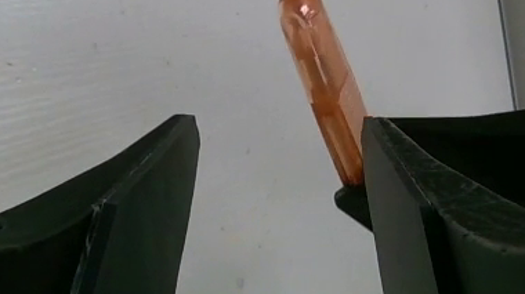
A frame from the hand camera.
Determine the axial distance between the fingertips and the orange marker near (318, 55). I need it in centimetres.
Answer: 2.9 centimeters
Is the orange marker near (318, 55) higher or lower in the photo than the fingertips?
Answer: higher
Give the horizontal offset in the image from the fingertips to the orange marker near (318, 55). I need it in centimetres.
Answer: 1.2 centimeters to the right
